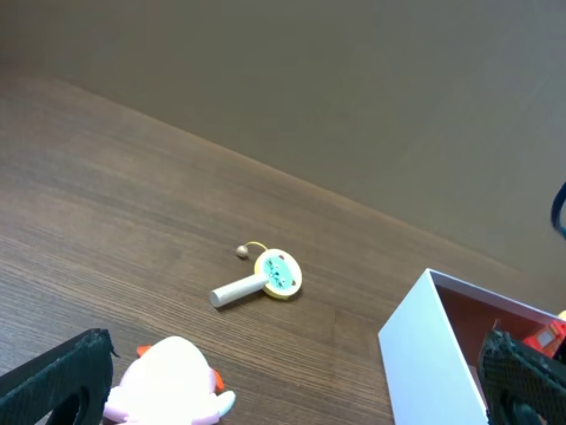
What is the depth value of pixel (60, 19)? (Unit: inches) 21.7 in, roughly.
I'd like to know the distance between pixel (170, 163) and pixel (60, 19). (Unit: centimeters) Looks like 27.2 cm.
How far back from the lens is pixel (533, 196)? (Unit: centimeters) Roughly 58.9 cm.
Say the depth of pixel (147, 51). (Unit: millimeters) Roughly 556 mm.
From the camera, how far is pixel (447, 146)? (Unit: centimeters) Depth: 56.9 cm.
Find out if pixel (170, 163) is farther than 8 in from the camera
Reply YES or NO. YES
